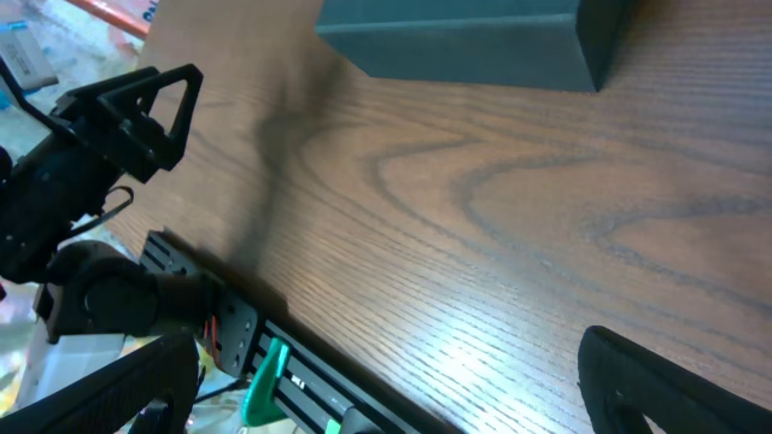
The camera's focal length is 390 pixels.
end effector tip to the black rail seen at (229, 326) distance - 339 millimeters
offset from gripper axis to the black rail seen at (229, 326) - 154 millimeters left, 191 millimeters down
